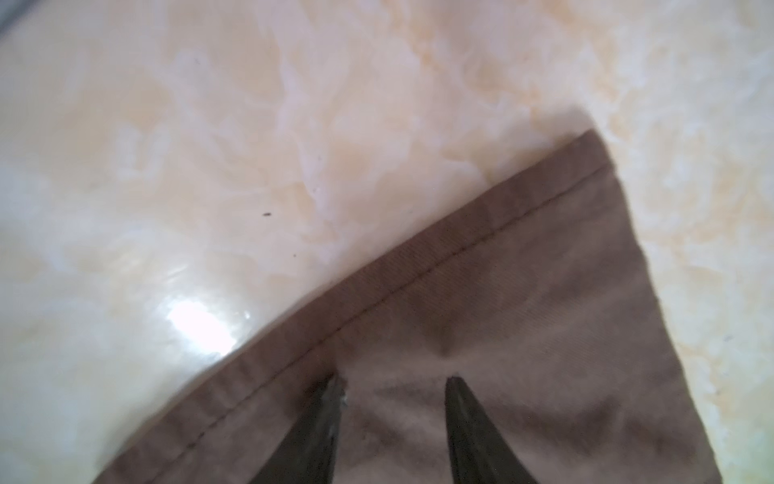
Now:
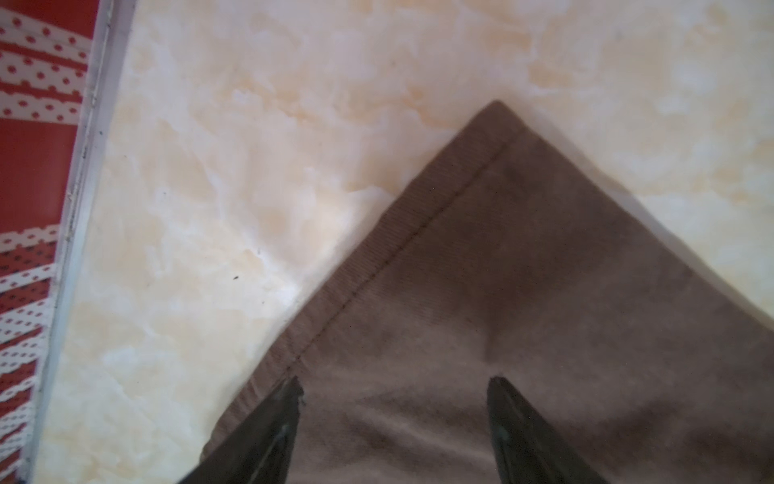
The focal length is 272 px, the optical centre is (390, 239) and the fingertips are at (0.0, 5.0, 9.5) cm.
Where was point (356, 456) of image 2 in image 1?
[364, 456]
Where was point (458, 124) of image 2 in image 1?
[555, 136]
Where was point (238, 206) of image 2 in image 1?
[309, 125]
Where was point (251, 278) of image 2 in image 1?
[289, 220]
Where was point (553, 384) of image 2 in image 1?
[557, 380]
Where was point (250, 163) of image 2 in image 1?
[347, 82]
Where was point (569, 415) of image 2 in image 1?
[559, 407]
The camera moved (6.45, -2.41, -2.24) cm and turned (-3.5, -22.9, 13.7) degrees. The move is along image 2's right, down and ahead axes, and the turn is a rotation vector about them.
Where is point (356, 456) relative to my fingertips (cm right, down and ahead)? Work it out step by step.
Match in image 1: (364, 456)
Lens distortion: small
With the camera's turn undone = (364, 456) rotated by (3.5, 22.9, -13.7) degrees = (527, 433)
Shift in x = 527 - 356 = 171 px
Pixels from centre = 527 - 390 = 137 px
Depth = (focal length × move right - pixels from centre × move ahead) / shift = (272 × 6.45 - 137 × (-2.24)) / 171 = (1754.4 - (-306.88)) / 171 = 2061.28 / 171 = 12.1 cm
Right of the camera ≈ -1.5 cm
Down from the camera ≈ 9.1 cm
From the fingertips = (right, down, depth) - fingertips = (-1.5, 9.1, 12.1) - (0.0, 5.0, 9.5) = (-1.5, 4.1, 2.6) cm
Between the fingers? no
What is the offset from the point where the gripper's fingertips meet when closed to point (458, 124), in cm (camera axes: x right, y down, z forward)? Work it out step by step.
Match in image 1: (555, 136)
Lens distortion: small
With the camera's turn undone = (555, 136) rotated by (3.5, 22.9, -13.7) degrees = (723, -4)
Shift in x = 723 - 458 = 265 px
Pixels from centre = 723 - 390 = 333 px
Depth = (focal length × move right - pixels from centre × move ahead) / shift = (272 × 6.45 - 333 × (-2.24)) / 265 = (1754.4 - (-745.92)) / 265 = 2500.32 / 265 = 9.4 cm
Right of the camera ≈ 2.3 cm
Down from the camera ≈ -3.8 cm
From the fingertips = (right, down, depth) - fingertips = (2.3, -3.8, 9.4) - (0.0, 5.0, 9.5) = (2.3, -8.8, -0.1) cm
Between the fingers? no
